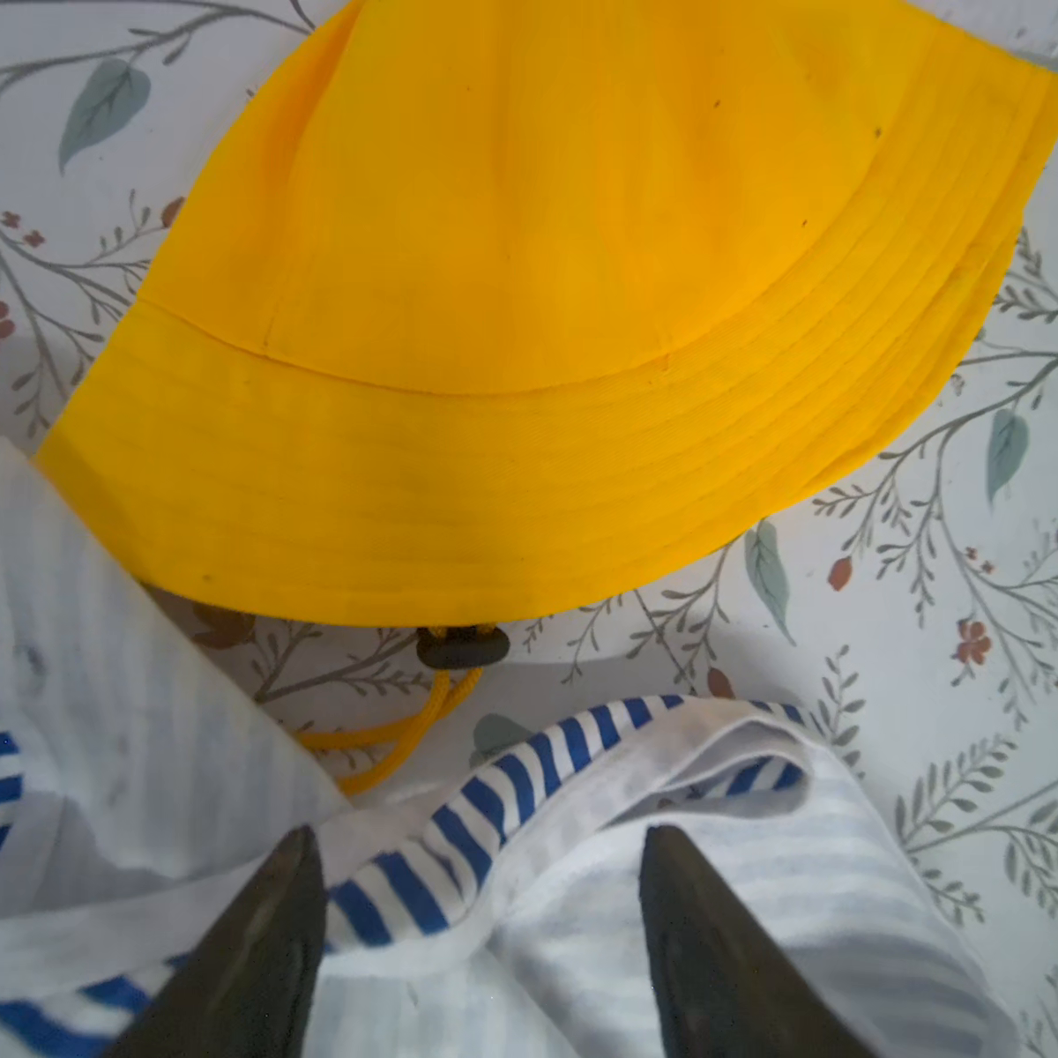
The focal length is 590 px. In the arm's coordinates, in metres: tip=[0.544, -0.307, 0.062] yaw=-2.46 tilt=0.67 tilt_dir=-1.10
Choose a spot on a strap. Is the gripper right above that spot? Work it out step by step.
Strap: pixel (491, 807)
Going straight down, the gripper lands at: (482, 809)
Error right in the picture ≈ 0.001 m
Error up in the picture ≈ 0.000 m
Picture right, in the arm's axes = (cos(yaw), sin(yaw)) = (cos(-2.46), sin(-2.46)) = (-0.777, -0.630)
Picture up, in the arm's axes = (-sin(yaw), cos(yaw)) = (0.630, -0.777)
Move = error right × picture right + error up × picture up = 0.001 × (-0.777, -0.630) + 0.000 × (0.630, -0.777) = (-0.001, -0.001) m
Target = tip + move = (0.544, -0.307) + (-0.001, -0.001) = (0.543, -0.308) m
Length of the move = √((-0.001)² + (-0.001)²) = 0.001 m
Lined up (within 0.02 m)? 0.001 < 0.02, so yes
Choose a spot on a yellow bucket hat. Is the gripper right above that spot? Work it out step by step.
Yellow bucket hat: pixel (565, 322)
Going straight down, the gripper lands at: (482, 809)
Error right in the picture ≈ 0.020 m
Error up in the picture ≈ 0.104 m
Picture right, in the arm's axes = (cos(yaw), sin(yaw)) = (cos(-2.46), sin(-2.46)) = (-0.777, -0.630)
Picture up, in the arm's axes = (-sin(yaw), cos(yaw)) = (0.630, -0.777)
Move = error right × picture right + error up × picture up = 0.020 × (-0.777, -0.630) + 0.104 × (0.630, -0.777) = (0.050, -0.093) m
Target = tip + move = (0.544, -0.307) + (0.050, -0.093) = (0.594, -0.400) m
Length of the move = √(0.050² + (-0.093)²) = 0.106 m
Lined up (within 0.02 m)? 0.106 ≥ 0.02, so no
